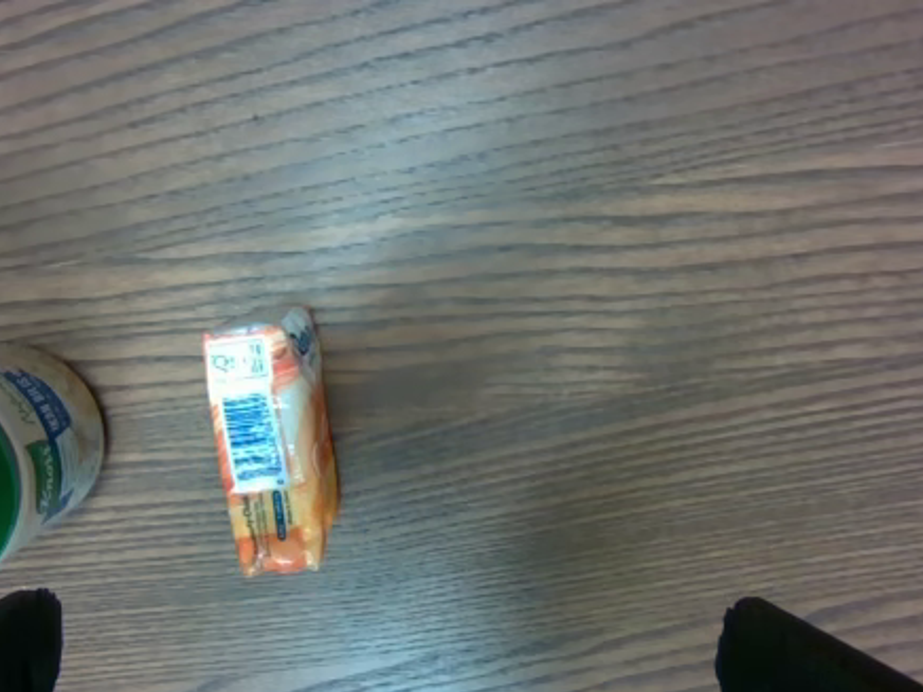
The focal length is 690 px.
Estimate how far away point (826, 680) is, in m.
0.072
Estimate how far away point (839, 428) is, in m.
0.245
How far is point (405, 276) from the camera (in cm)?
23.9
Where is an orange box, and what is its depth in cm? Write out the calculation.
Pixel: (261, 352)
Endpoints: (257, 321), (291, 572)
Size in the image = sqrt((291 - 257)**2 + (572 - 321)**2) = 253 px
Physical size ~ 7.4 cm
Depth = focal length * physical size / size in the image = 690 * 7.4 / 253 = 20.2 cm
